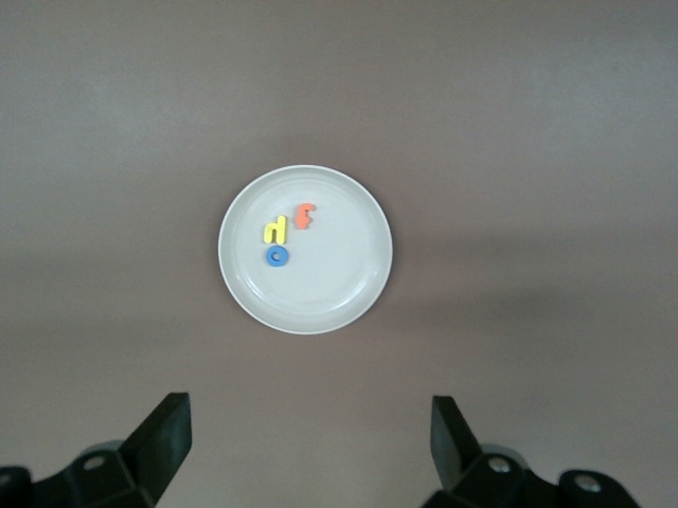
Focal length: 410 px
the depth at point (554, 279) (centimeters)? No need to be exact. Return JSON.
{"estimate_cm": 51}
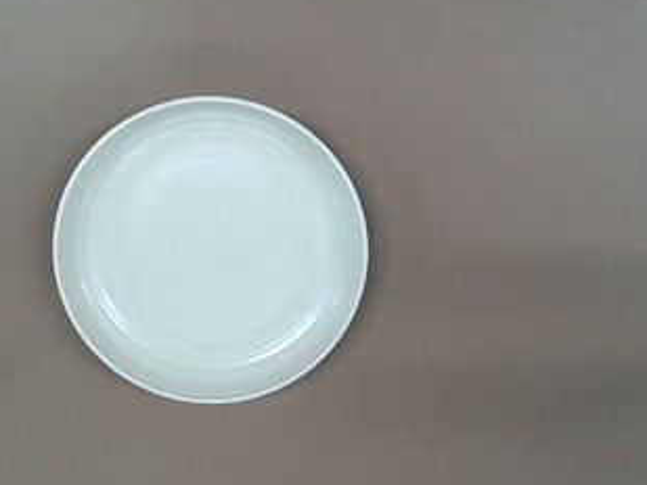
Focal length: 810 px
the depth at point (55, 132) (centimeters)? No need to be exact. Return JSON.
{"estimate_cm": 52}
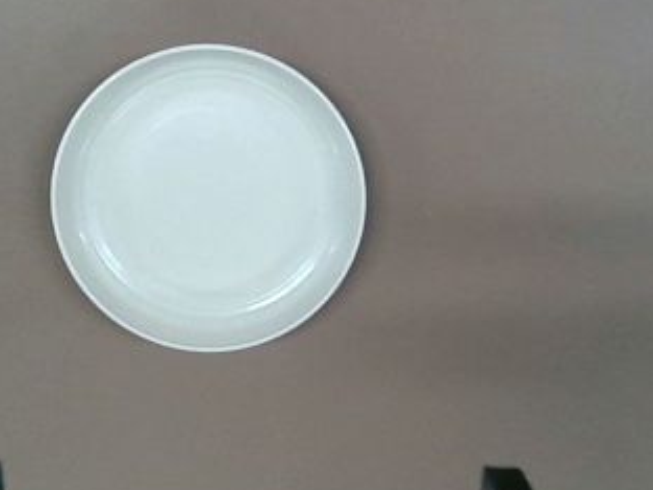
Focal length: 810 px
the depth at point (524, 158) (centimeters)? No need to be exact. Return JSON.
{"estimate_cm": 55}
